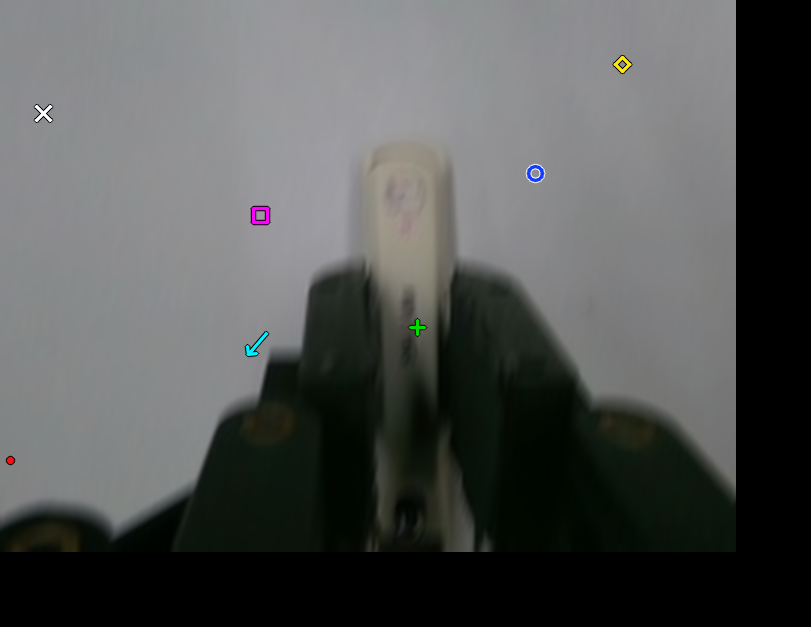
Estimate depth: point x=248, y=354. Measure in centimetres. 12.0 cm
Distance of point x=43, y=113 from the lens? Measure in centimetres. 13.6 cm
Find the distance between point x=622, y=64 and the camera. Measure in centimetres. 13.9 cm
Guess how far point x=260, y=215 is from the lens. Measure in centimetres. 12.9 cm
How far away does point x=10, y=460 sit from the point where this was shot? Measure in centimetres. 11.5 cm
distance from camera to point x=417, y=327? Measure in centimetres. 9.4 cm
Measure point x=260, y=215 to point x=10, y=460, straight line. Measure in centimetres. 6.4 cm
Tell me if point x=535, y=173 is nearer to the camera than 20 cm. yes
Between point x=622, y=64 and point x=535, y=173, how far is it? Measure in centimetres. 3.2 cm
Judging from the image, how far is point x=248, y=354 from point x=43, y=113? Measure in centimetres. 7.0 cm
